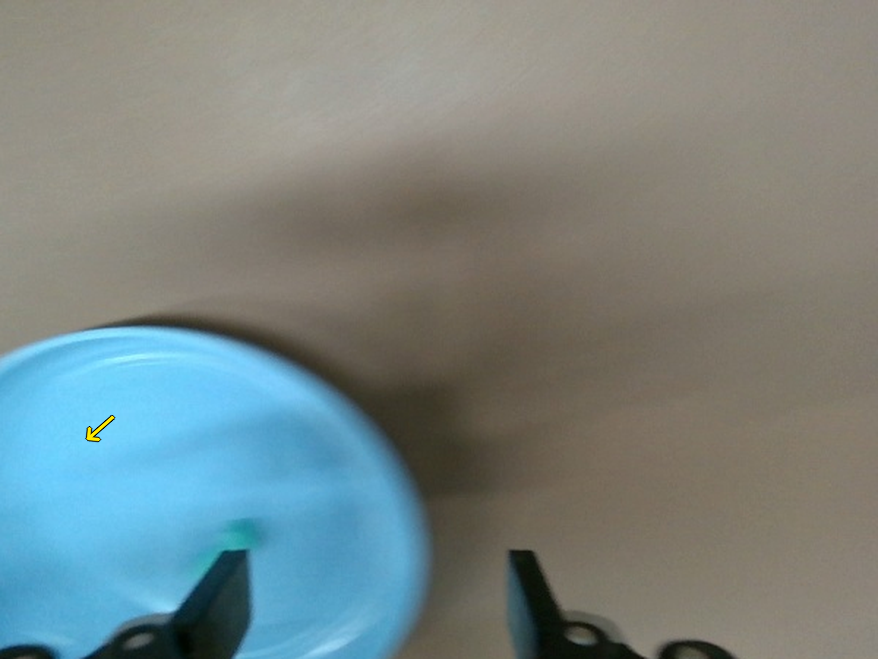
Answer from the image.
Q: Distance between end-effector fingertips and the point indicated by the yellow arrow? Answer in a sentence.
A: Distance from the claw tips to the point indicated by the yellow arrow is estimated at 5.6 inches.
